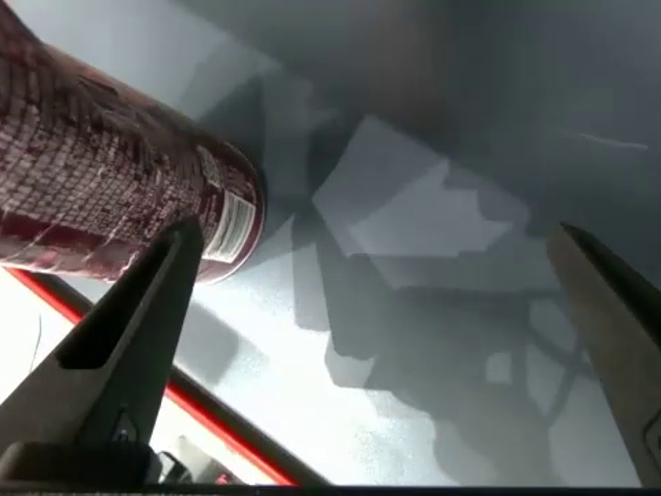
> Distance from camera: which is greater, the spot at (x=121, y=379) or the spot at (x=389, y=458)? Reply in plain English.
The spot at (x=389, y=458) is farther.
> What's the range from the camera to the spot at (x=273, y=88)? Reply in plain English.
The camera is 228 millimeters from the spot at (x=273, y=88).
> Quick one: depth of the spot at (x=285, y=407)? Reply in plain English.
Roughly 207 millimeters.
> How far does the camera sit from the spot at (x=254, y=375)? Reply in plain English.
Approximately 211 millimeters.
